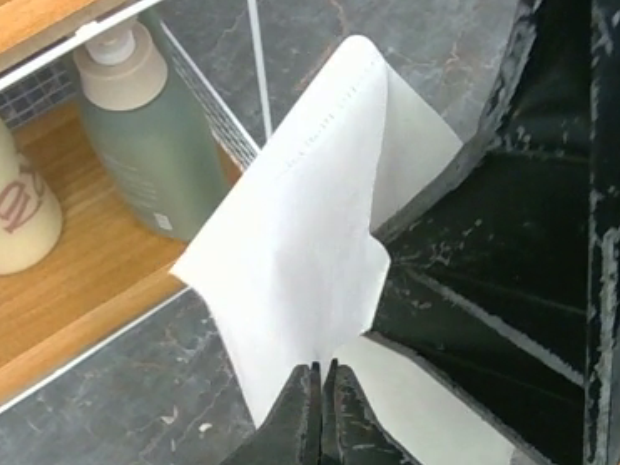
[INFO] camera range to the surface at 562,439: 13.1 centimeters
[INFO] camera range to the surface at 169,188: 45.3 centimeters
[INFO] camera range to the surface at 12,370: 48.5 centimeters
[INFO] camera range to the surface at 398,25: 62.4 centimeters
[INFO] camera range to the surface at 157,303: 51.0 centimeters
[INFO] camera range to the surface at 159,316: 51.0 centimeters
